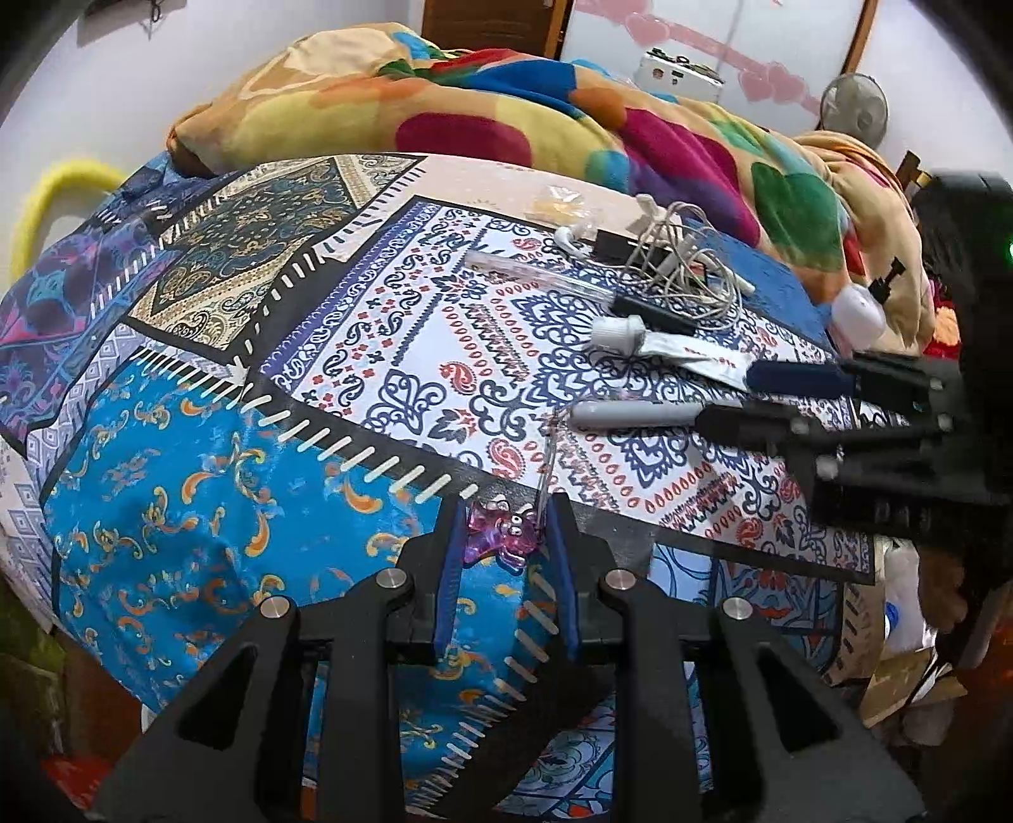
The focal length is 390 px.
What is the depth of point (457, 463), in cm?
13.7
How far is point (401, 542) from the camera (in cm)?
11.9
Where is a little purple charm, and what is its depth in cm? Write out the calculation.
Position in the image: (501, 532)
Edge pixels: (497, 562), (507, 502)
Apparent size = √((507 − 497)² + (562 − 502)²) = 61 px
Physical size ≈ 2.1 cm
Depth = focal length × physical size / apparent size = 390 × 2.1 / 61 = 13.4 cm
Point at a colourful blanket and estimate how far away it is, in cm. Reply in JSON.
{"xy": [751, 187], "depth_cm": 31.4}
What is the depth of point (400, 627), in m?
0.067
